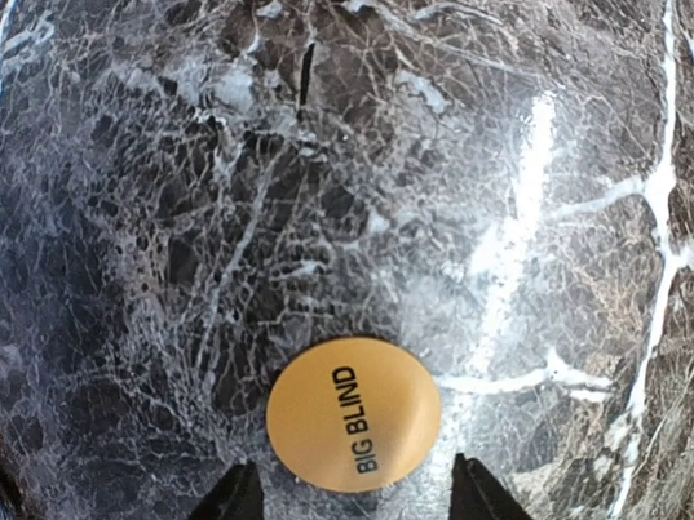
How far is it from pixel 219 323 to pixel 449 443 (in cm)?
7.6

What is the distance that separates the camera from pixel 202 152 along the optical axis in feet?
0.359

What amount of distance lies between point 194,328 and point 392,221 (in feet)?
0.198

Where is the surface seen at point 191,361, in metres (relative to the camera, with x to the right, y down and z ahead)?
(-0.043, 0.028, 0.116)

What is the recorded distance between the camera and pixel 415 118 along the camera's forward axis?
11.1 centimetres

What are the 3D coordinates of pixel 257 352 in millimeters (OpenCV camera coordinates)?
(-24, 25, 117)

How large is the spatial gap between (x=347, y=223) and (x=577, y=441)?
10.6 centimetres

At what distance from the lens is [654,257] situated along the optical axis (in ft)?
0.396

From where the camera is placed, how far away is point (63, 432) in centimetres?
11.7

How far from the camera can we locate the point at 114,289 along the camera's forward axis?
0.112m

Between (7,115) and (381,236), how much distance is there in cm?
12.0

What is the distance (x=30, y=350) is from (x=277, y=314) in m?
0.082

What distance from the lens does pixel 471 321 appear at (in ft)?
0.391

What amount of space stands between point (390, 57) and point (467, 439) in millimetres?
112

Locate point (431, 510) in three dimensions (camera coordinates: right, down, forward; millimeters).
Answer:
(27, 81, 127)

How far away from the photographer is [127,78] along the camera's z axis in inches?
4.15

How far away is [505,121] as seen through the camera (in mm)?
113

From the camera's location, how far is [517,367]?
4.80 inches
